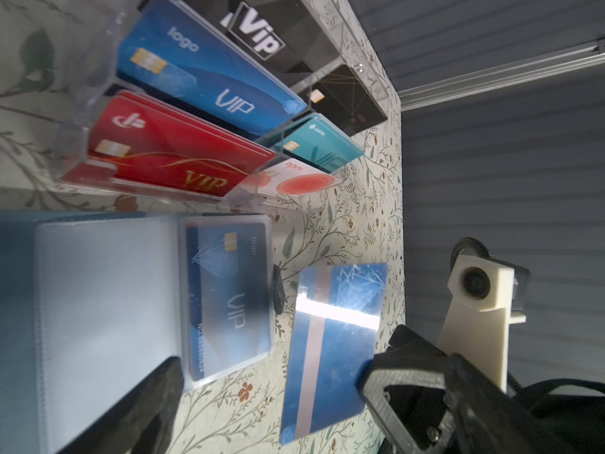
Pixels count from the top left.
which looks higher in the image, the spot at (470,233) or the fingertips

In the image, the spot at (470,233) appears higher than the fingertips.

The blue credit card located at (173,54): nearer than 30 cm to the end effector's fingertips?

Yes

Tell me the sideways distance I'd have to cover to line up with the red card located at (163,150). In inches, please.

That's 3 in left.

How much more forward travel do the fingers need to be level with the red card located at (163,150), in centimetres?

Close to 7 cm.

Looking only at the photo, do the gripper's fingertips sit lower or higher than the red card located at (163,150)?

The gripper's fingertips are lower in the photo.

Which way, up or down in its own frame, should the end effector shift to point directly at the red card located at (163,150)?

For pointing at the red card located at (163,150), the required vertical shift in the gripper's frame is up.

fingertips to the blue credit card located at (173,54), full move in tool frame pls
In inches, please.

Move the gripper 2 in left, 4 in up and 2 in forward.

